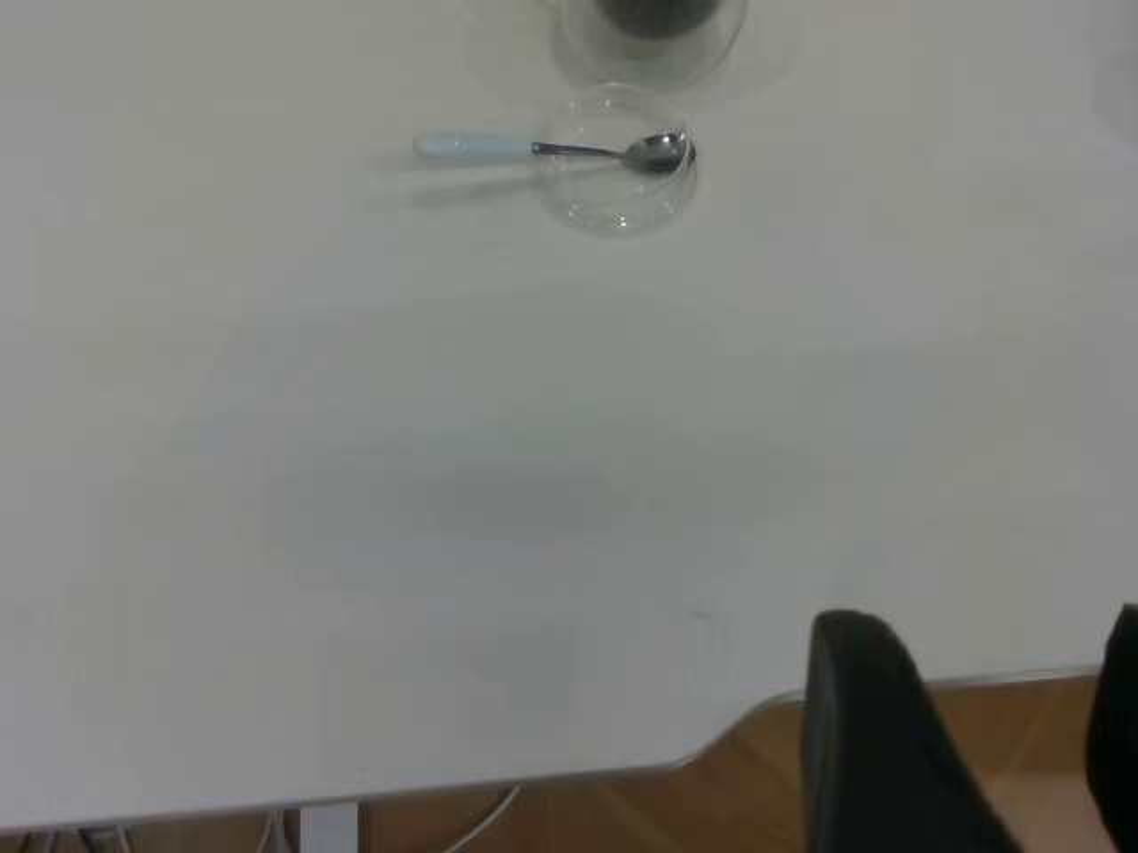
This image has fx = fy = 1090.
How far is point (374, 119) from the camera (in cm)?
58.9
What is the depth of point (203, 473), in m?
0.502
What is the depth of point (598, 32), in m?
0.618
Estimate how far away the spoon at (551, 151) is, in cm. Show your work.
True size: about 14.3 cm
Edge pixels: (415, 150), (685, 152)
Size in the image = sqrt((685 - 415)^2 + (152 - 150)^2) = 270 px
Depth = focal length * true size / size in the image = 1090 * 14.3 / 270 = 57.7 cm
